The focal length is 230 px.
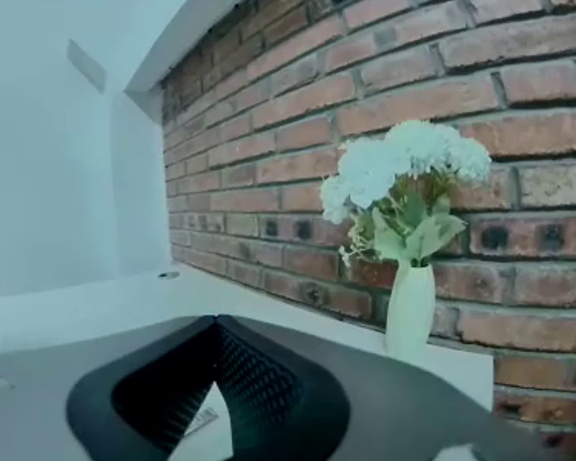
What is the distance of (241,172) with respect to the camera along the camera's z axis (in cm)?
51.2

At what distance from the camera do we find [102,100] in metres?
0.619

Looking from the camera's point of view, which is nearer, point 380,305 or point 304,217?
point 380,305

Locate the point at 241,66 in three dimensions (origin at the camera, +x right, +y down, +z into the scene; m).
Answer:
(-0.088, -0.382, 0.459)

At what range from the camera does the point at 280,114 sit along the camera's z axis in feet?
1.398

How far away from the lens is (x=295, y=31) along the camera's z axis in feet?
1.194

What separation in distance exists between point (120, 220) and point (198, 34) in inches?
25.62

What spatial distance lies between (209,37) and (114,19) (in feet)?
1.060

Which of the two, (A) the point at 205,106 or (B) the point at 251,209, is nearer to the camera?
(B) the point at 251,209

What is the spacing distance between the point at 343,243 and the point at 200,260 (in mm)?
454

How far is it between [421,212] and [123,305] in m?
0.543

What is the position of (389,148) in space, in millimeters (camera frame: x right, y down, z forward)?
(97, -73, 212)

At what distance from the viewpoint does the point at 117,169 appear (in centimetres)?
63.6

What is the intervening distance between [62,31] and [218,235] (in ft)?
3.597

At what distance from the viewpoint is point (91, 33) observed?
453 mm

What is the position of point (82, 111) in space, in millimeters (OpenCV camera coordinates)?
(-757, -454, 576)

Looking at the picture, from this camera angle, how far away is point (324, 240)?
1.354ft

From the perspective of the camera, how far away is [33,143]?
0.457 m

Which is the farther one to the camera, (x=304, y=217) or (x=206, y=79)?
(x=206, y=79)

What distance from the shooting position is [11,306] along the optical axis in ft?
0.927

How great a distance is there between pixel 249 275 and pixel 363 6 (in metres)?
0.571
